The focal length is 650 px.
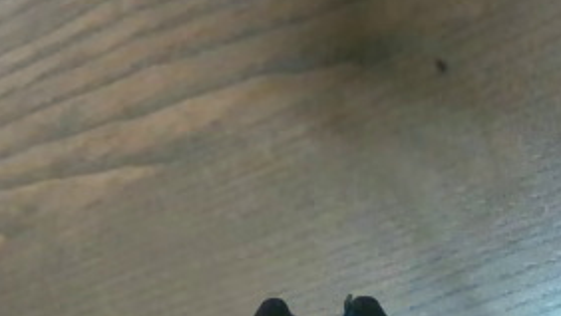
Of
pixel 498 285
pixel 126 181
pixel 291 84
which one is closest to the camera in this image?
pixel 498 285

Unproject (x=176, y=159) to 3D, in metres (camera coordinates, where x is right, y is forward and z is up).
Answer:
(-0.038, 0.243, 0.000)

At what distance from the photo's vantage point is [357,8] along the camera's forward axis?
8.60 inches

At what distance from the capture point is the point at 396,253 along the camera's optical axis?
0.707 feet

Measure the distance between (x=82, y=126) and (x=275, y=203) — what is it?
85 millimetres

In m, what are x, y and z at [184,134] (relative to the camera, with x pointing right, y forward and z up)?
(-0.035, 0.241, 0.009)

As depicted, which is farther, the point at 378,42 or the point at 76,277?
the point at 76,277

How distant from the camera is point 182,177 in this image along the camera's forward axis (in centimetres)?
24.2

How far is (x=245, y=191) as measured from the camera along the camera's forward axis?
234 millimetres

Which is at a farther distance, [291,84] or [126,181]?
[126,181]

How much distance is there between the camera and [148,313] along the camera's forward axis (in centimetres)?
24.8

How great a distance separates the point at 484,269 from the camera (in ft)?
0.68

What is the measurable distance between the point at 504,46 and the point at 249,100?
0.09m

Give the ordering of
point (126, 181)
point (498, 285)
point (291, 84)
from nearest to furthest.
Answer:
point (498, 285), point (291, 84), point (126, 181)

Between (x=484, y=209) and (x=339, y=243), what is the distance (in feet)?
0.16

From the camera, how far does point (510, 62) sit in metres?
0.20

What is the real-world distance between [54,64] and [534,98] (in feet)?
0.60

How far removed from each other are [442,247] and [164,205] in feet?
0.34

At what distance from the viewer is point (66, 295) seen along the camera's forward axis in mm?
260

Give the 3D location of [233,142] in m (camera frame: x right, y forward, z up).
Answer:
(-0.016, 0.235, 0.006)

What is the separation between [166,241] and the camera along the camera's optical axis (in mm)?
245

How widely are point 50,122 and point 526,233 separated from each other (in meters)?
0.18
